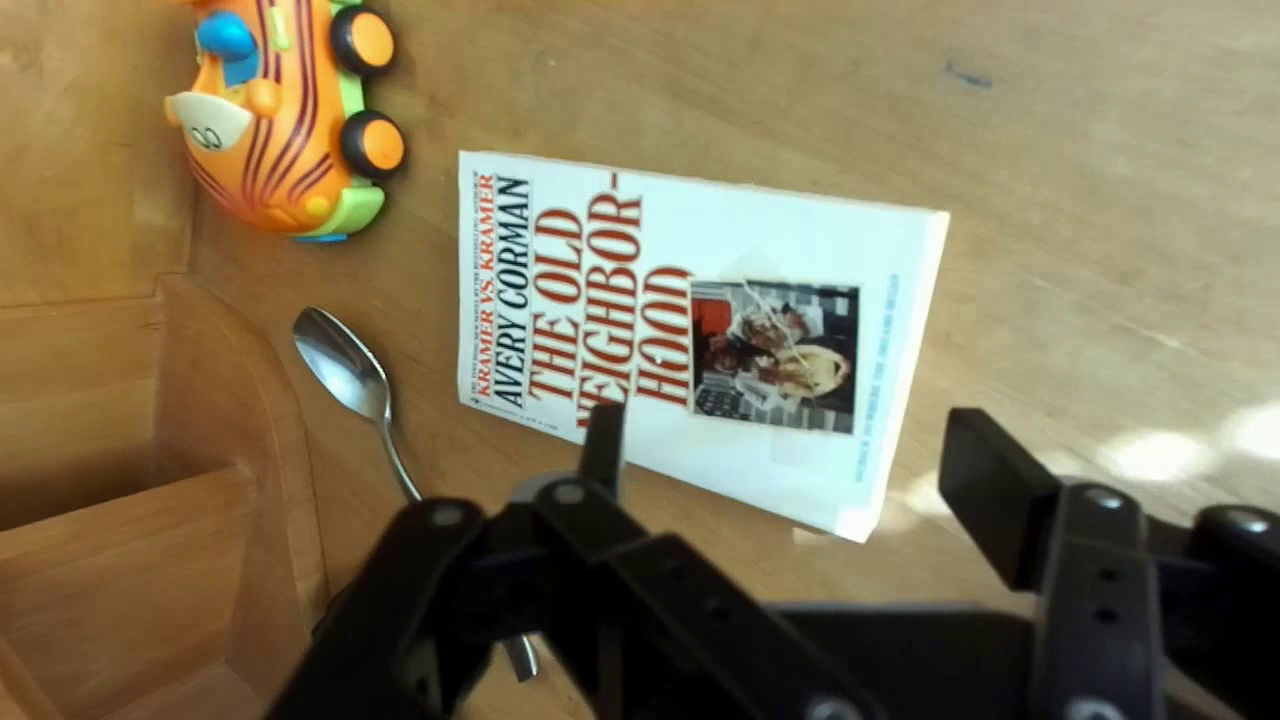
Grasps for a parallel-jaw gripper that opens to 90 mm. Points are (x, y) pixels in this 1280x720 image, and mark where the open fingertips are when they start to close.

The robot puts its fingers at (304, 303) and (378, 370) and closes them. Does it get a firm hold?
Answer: No

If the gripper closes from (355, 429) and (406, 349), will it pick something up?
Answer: Yes

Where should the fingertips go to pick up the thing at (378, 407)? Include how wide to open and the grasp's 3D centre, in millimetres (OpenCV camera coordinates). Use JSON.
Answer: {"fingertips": [[328, 402], [402, 336]], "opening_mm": 73, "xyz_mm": [-141, 4, 368]}

